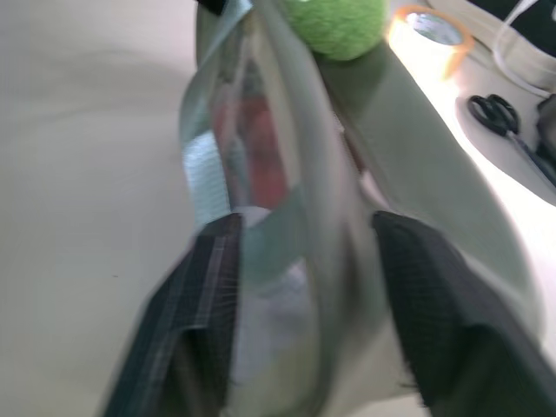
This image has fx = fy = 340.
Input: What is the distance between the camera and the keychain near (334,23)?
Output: 12.9 centimeters
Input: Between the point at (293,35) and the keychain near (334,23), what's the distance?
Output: 1.6 centimeters
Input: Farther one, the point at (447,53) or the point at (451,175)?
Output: the point at (447,53)
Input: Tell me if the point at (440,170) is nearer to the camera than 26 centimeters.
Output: yep
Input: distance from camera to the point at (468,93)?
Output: 43.0 centimeters
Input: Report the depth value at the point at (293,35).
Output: 13.2 centimeters
